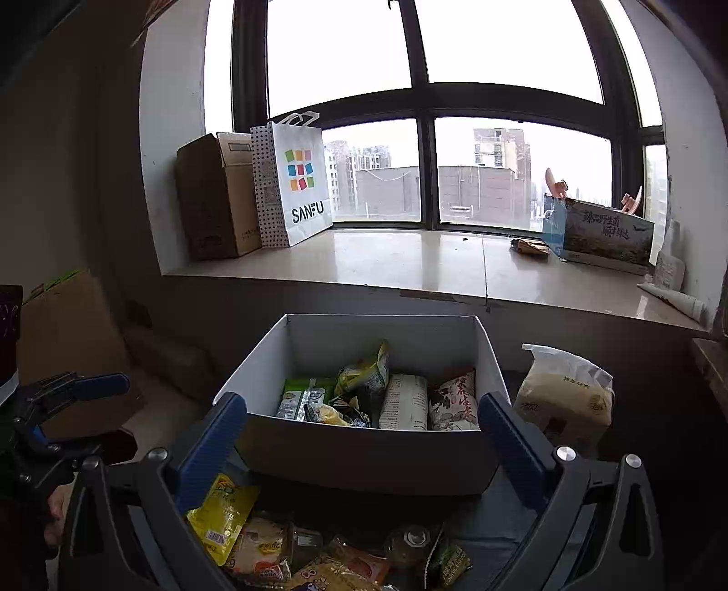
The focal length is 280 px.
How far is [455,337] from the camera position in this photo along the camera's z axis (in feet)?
1.27

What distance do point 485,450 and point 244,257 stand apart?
30.59 inches

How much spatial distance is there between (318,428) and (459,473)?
145 millimetres

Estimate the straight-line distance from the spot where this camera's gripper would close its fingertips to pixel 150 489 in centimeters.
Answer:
10.0

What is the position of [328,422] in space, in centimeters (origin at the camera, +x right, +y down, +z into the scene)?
(-3.3, 11.9, 29.1)

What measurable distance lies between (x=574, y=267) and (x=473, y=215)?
445mm

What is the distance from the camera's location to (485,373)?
31.5cm

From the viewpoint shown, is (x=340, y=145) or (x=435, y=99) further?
(x=340, y=145)

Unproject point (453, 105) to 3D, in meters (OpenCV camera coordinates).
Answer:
(0.309, -0.684, 0.689)

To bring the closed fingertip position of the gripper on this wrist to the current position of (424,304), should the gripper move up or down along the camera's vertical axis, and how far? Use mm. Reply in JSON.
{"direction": "up", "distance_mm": 52}

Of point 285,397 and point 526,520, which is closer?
point 526,520

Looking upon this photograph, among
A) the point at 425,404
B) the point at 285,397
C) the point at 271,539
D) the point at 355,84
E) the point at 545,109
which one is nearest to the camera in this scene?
the point at 271,539

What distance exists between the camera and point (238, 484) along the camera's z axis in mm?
279

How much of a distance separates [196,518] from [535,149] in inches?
46.46

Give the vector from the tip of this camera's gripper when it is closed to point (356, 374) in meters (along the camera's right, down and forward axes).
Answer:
(-0.005, 0.043, 0.233)

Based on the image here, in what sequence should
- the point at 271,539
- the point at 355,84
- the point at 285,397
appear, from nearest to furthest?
the point at 271,539 → the point at 285,397 → the point at 355,84

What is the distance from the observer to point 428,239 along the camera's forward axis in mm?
771

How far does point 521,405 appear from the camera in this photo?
0.972 feet

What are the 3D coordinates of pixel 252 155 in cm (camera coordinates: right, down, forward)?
(-32.5, -48.5, 70.7)

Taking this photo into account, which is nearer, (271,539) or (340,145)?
(271,539)

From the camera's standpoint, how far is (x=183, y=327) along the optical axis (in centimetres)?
81.1

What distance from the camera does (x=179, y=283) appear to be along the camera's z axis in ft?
2.34

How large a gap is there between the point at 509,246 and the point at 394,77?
0.71 meters

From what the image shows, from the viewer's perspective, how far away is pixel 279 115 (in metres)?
0.94

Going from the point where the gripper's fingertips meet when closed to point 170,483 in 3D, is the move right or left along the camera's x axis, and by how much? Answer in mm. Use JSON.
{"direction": "left", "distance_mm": 55}

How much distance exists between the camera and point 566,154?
0.63 meters

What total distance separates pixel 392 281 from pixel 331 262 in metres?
0.19
